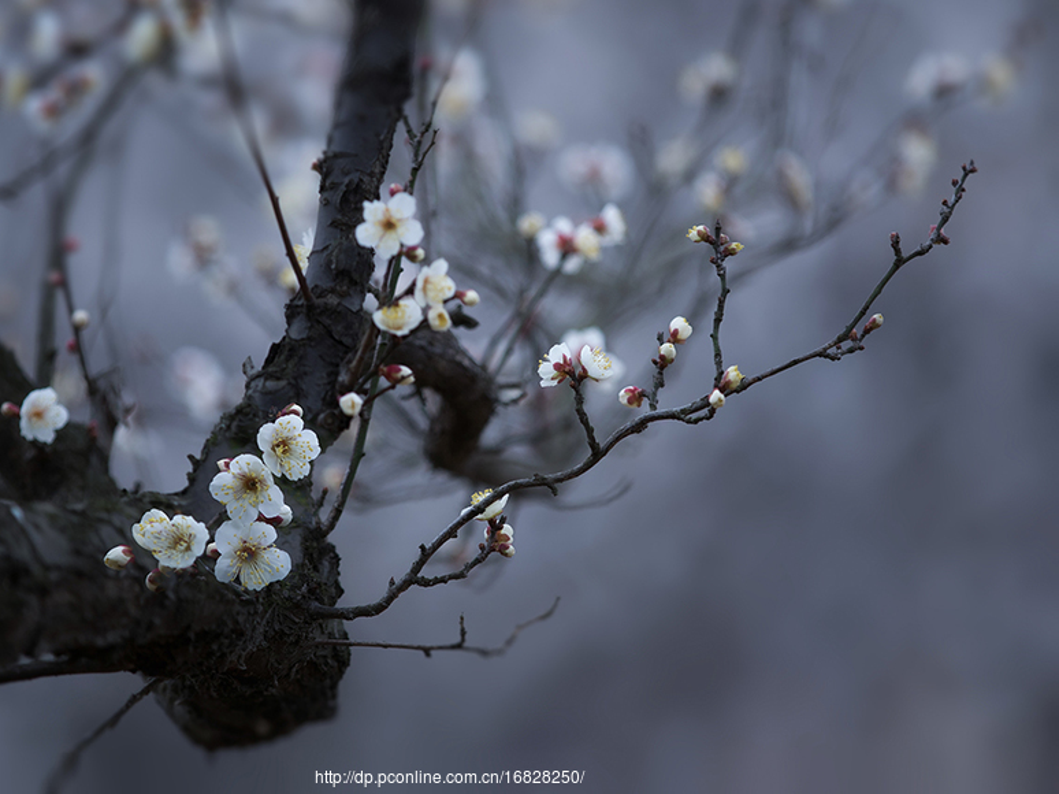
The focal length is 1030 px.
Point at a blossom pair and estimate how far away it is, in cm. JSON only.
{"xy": [573, 364], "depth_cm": 35.4}
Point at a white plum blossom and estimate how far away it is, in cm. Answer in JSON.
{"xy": [249, 555], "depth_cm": 33.1}
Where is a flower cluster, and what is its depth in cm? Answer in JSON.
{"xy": [241, 509], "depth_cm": 33.2}
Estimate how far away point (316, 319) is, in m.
0.396
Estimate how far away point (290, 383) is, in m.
0.394
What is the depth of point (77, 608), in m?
0.307
